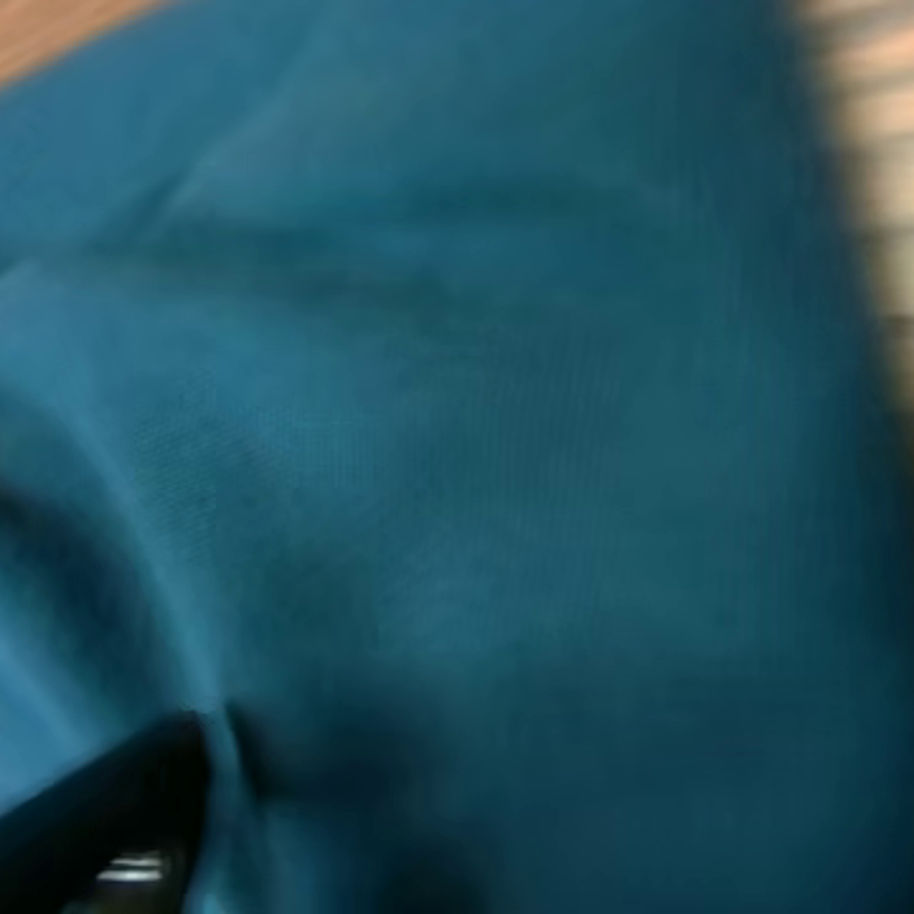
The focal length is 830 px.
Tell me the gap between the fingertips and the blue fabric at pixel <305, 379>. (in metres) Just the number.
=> 0.068
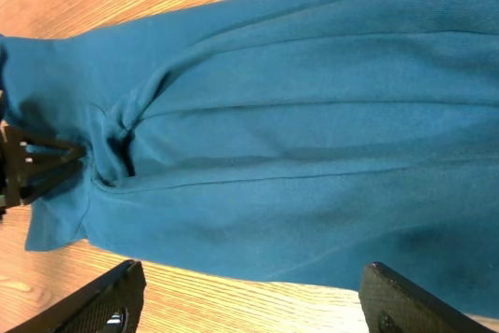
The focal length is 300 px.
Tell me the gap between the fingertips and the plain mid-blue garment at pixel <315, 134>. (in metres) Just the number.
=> 0.165
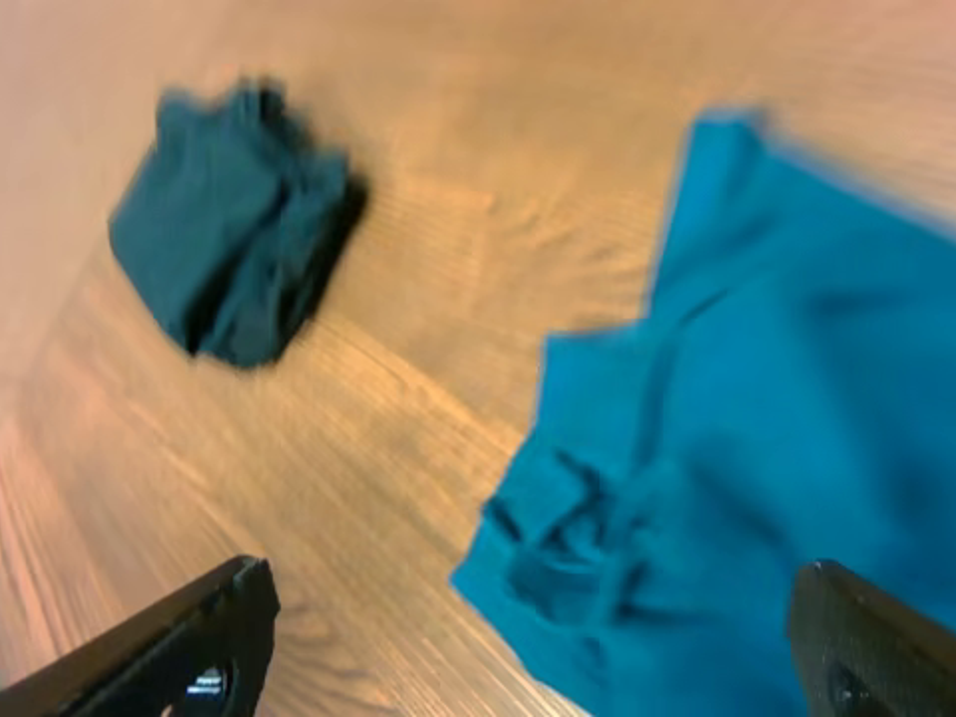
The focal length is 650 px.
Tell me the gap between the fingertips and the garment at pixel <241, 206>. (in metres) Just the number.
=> 0.423
